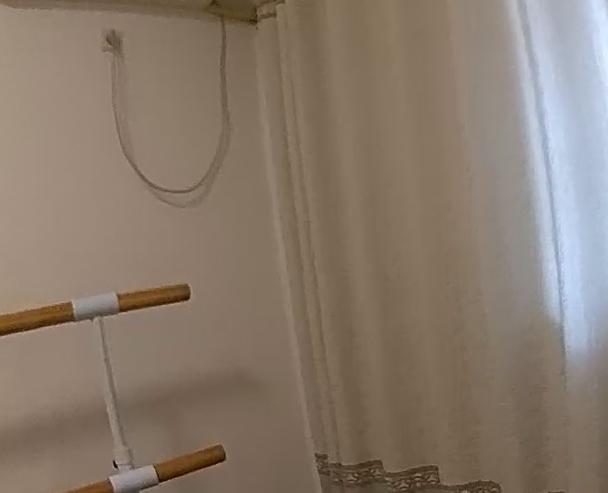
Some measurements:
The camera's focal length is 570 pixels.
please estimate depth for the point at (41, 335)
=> About 151.5 cm from the camera.
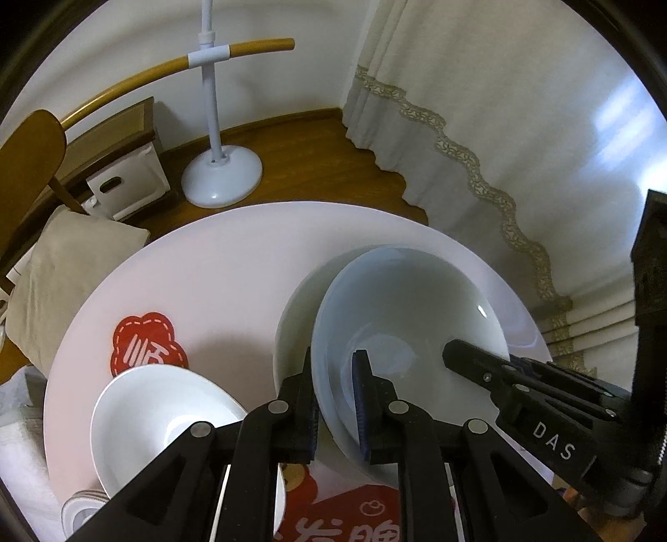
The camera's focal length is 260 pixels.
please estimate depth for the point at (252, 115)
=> About 102.2 cm from the camera.
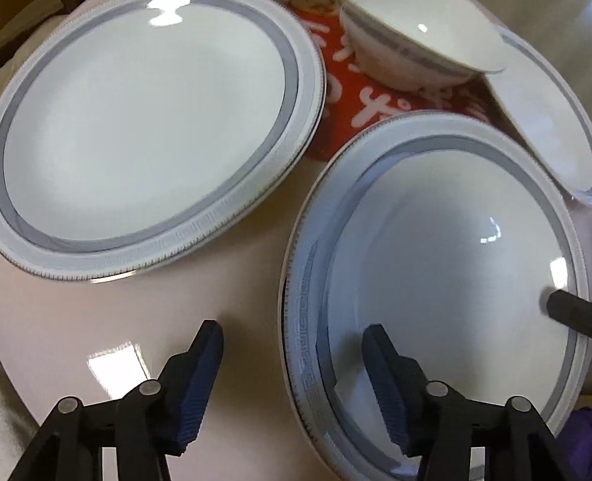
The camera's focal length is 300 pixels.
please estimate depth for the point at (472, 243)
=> About 13.7 cm from the camera.
